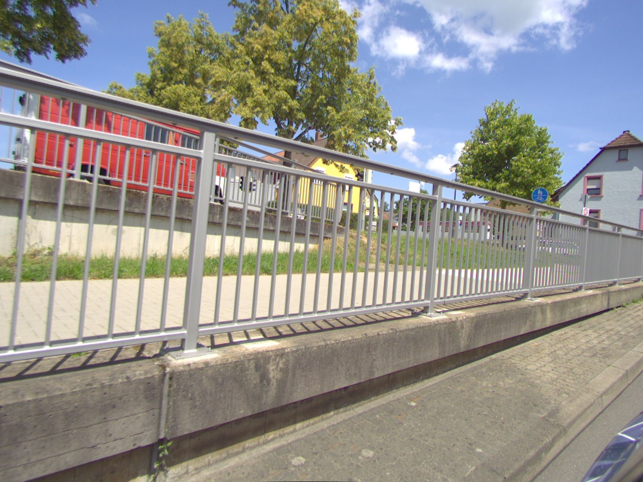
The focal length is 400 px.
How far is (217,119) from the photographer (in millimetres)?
2237

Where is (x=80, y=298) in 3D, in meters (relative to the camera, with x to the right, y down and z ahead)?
(-2.38, 0.54, 3.87)

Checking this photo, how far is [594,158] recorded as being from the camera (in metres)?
34.5

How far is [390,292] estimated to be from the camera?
5.61 meters

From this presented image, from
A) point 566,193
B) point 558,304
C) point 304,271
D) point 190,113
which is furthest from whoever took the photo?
point 566,193

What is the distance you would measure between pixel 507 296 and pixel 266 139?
4420mm

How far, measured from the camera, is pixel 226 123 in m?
2.27

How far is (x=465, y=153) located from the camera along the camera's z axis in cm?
2248

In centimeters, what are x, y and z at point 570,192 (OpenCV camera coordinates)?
(2187, -414, 3584)

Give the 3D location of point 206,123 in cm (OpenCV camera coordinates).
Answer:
(-65, -64, 222)

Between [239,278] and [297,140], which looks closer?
[297,140]

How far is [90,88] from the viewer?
5.92 feet

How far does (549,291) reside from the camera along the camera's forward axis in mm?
6574

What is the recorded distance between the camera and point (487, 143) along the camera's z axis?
21.6 m

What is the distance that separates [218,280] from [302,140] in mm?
3336

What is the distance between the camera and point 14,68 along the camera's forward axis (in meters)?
1.60

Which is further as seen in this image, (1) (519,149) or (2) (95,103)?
(1) (519,149)

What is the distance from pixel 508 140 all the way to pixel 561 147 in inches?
120

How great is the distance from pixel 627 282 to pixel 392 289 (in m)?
6.64

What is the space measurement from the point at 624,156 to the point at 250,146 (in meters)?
36.8

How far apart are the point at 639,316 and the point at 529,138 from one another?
15386 mm

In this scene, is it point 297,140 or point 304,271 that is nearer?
point 297,140

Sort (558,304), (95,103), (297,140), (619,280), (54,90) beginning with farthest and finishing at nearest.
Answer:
(619,280) > (558,304) > (297,140) > (95,103) > (54,90)
